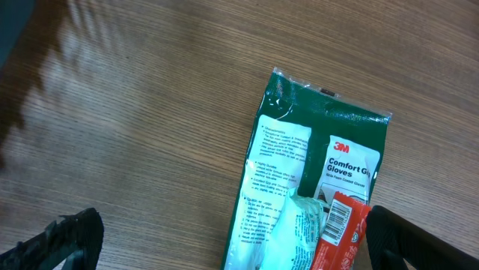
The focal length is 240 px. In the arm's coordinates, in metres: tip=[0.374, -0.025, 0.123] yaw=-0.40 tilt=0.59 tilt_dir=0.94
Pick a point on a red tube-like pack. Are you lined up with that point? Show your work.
Red tube-like pack: at (345, 229)
Where the gripper would land: (217, 188)
Gap right in the image ≈ 0.097 m
Gap up in the image ≈ -0.027 m
Image right, in the arm's axes = (cos(yaw), sin(yaw)) = (cos(-0.40), sin(-0.40)) = (0.921, -0.389)
Image up, in the arm's axes = (-sin(yaw), cos(yaw)) = (0.389, 0.921)
Move = gap right × image right + gap up × image up = 0.097 × (0.921, -0.389) + (-0.027) × (0.389, 0.921) = (0.079, -0.063) m
Target = tip + move = (0.374, -0.025) + (0.079, -0.063) = (0.453, -0.088) m
Length of the move = √(0.079² + (-0.063)²) = 0.101 m
Lined up (within 0.02 m)? 0.101 ≥ 0.02, so no
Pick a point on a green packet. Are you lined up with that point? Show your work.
Green packet: at (315, 152)
Where the gripper would land: (217, 188)
Gap right in the image ≈ 0.092 m
Gap up in the image ≈ 0.034 m
Image right, in the arm's axes = (cos(yaw), sin(yaw)) = (cos(-0.40), sin(-0.40)) = (0.921, -0.389)
Image up, in the arm's axes = (-sin(yaw), cos(yaw)) = (0.389, 0.921)
Move = gap right × image right + gap up × image up = 0.092 × (0.921, -0.389) + 0.034 × (0.389, 0.921) = (0.098, -0.004) m
Target = tip + move = (0.374, -0.025) + (0.098, -0.004) = (0.472, -0.029) m
Length of the move = √(0.098² + (-0.004)²) = 0.098 m
Lined up (within 0.02 m)? 0.098 ≥ 0.02, so no
